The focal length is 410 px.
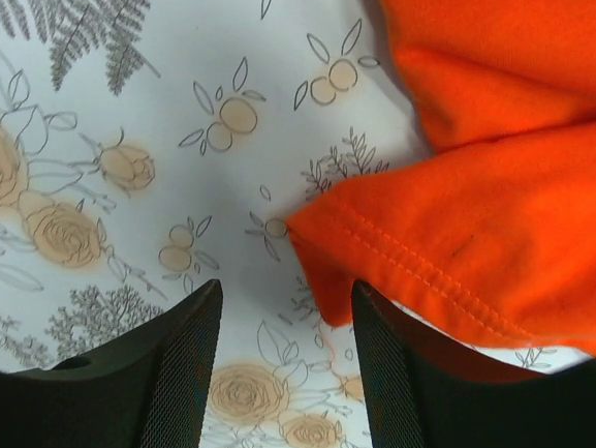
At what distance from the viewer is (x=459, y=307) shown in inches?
5.46

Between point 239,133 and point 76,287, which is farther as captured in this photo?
point 76,287

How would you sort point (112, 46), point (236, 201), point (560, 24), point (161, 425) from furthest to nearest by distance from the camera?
point (236, 201) → point (112, 46) → point (560, 24) → point (161, 425)

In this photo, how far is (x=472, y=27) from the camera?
0.351ft

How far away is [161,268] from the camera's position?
0.524 feet

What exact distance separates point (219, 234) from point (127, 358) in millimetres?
82

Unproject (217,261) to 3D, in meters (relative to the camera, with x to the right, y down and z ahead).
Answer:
(-0.032, 0.015, 0.159)

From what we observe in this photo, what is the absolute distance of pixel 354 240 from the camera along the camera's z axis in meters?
0.14

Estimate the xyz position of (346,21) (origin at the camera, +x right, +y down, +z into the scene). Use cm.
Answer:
(1.5, -6.2, 12.6)

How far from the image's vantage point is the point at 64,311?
0.17 metres

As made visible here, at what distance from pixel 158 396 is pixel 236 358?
0.11 metres

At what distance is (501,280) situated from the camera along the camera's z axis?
0.441ft

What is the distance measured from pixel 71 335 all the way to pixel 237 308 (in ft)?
0.24

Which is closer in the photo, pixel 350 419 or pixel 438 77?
pixel 438 77

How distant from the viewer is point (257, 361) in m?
0.18

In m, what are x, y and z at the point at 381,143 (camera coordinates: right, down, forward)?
(0.029, -0.028, 0.142)

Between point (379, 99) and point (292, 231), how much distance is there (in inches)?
2.12

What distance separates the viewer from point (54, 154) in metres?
0.14

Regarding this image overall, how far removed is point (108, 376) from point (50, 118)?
0.359 feet

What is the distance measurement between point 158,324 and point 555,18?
4.95 inches

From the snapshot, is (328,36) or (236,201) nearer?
(328,36)

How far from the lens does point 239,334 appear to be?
0.17 metres

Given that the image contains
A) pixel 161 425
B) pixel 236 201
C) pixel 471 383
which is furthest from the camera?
pixel 236 201
